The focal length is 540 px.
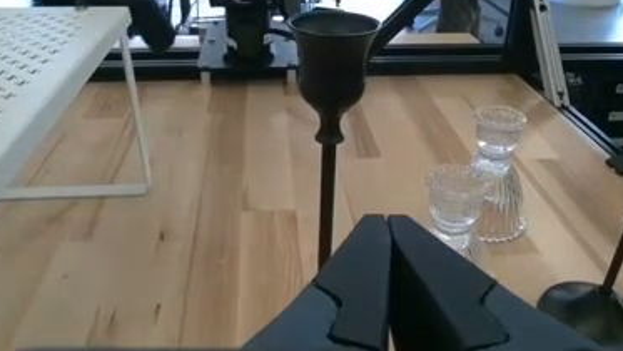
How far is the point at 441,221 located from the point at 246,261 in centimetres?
15.0

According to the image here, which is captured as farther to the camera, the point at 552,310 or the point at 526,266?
the point at 526,266

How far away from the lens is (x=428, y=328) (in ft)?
0.240

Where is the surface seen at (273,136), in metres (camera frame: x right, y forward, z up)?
(-0.040, 0.570, 0.042)

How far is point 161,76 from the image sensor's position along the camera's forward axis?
0.713m

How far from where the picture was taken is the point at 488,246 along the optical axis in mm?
415

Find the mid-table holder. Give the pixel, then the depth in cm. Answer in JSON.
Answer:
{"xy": [333, 44], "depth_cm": 17.5}

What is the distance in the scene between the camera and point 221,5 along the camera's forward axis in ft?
2.174

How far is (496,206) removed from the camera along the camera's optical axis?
0.446m

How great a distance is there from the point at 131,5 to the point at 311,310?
44.1 cm

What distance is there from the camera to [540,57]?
0.677 metres

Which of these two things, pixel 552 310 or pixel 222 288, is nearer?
pixel 552 310

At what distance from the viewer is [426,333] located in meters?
0.074

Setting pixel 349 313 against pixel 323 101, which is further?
pixel 323 101

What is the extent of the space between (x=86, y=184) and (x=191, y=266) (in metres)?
0.157

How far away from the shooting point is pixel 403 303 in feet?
0.284

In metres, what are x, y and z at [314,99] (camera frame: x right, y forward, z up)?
(0.001, 0.190, 0.027)

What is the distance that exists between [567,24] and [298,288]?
398.2 cm
